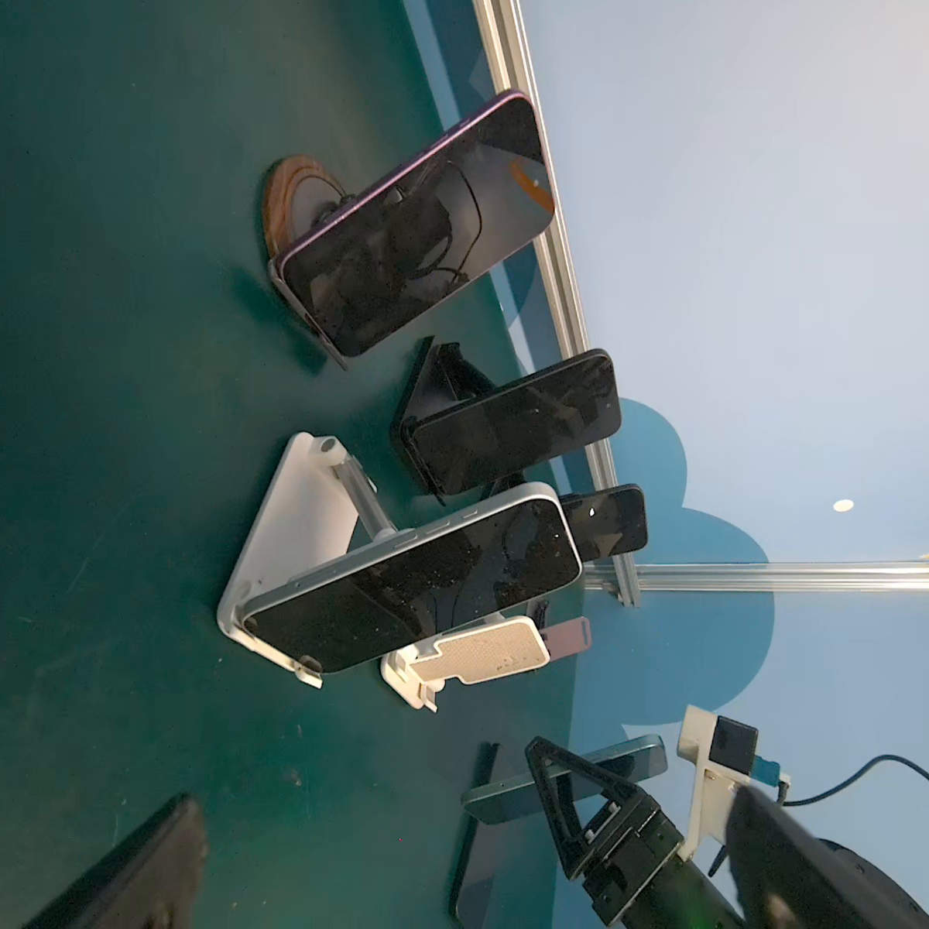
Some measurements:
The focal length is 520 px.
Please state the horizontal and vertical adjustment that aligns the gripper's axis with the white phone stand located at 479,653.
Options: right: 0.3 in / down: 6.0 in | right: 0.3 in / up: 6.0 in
right: 0.3 in / down: 6.0 in

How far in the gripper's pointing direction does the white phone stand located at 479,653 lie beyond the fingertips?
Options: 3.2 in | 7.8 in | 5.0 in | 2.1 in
7.8 in

